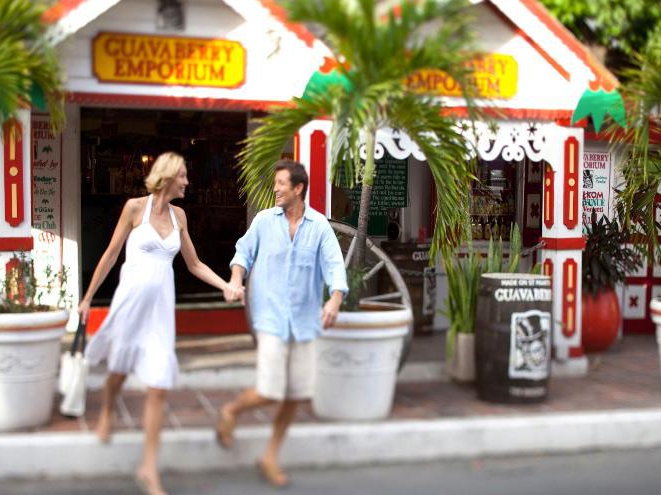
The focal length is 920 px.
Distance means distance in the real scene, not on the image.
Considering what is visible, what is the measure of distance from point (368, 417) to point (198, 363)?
1.88 meters

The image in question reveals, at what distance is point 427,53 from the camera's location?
20.8 ft

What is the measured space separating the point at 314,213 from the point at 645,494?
2.54 meters

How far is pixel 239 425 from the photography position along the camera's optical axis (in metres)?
6.02

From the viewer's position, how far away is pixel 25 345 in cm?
579

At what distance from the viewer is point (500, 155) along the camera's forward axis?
10.0 m

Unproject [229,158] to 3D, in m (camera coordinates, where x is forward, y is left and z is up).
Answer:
(10.33, 1.14, 1.00)

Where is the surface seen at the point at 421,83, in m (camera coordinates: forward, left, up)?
(7.80, -0.77, 1.40)

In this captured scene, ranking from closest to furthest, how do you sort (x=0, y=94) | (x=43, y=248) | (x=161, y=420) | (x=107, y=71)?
(x=161, y=420), (x=0, y=94), (x=107, y=71), (x=43, y=248)

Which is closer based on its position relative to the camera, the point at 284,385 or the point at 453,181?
the point at 284,385

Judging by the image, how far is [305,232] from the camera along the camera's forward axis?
214 inches

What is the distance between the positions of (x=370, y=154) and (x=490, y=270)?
1.56 metres

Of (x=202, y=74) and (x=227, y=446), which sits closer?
(x=227, y=446)

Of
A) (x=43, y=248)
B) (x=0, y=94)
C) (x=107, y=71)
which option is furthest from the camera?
(x=43, y=248)

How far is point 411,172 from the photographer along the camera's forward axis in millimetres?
10292

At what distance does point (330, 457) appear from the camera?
5.79 meters

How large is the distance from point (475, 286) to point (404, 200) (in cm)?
301

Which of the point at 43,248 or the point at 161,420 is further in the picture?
the point at 43,248

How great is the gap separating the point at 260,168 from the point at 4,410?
260 cm

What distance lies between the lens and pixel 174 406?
6572mm

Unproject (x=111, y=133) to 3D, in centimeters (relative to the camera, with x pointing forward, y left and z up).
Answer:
(999, 239, 124)

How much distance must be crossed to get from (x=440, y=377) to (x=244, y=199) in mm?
3461

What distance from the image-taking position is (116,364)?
16.9 feet
